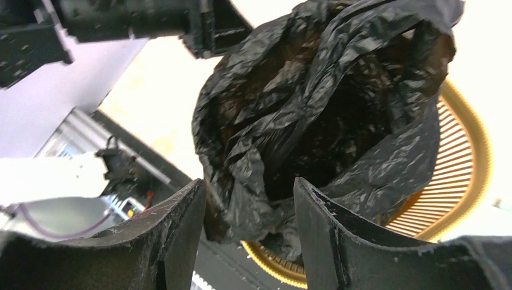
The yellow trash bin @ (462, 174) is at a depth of 24.2 centimeters.
